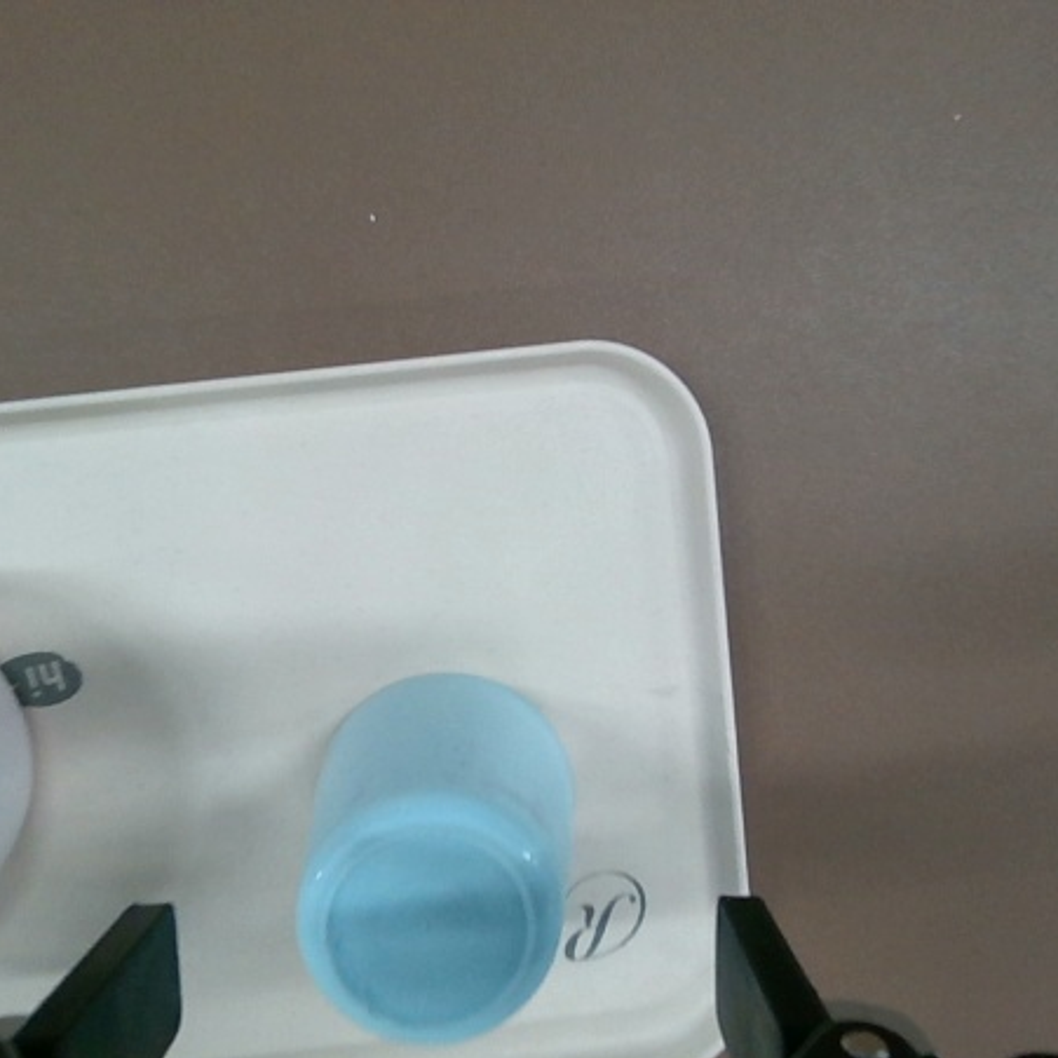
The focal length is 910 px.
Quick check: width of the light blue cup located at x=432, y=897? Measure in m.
roughly 0.053 metres
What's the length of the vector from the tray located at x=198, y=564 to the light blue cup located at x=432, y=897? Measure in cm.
roughly 12.7 centimetres
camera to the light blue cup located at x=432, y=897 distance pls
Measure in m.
roughly 0.183 metres
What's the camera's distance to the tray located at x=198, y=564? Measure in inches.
roughly 10.3 inches
